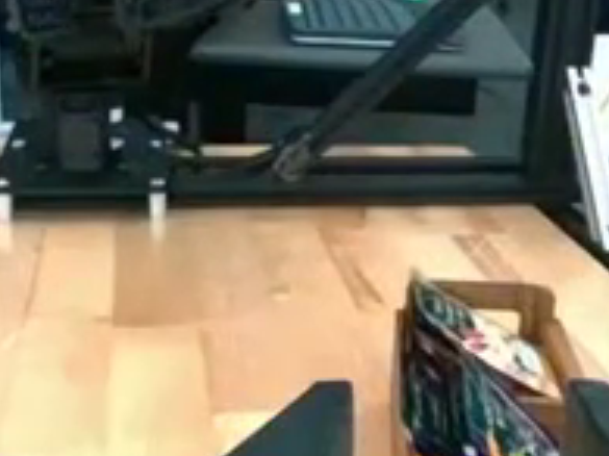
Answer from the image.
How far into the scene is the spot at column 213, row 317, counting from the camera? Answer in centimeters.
58.1
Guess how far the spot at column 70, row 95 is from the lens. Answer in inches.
28.7
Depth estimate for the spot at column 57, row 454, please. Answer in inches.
17.5
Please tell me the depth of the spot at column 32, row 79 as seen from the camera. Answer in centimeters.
72.1
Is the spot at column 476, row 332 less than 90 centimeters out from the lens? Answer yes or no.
yes
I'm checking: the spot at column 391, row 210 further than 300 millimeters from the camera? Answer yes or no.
yes
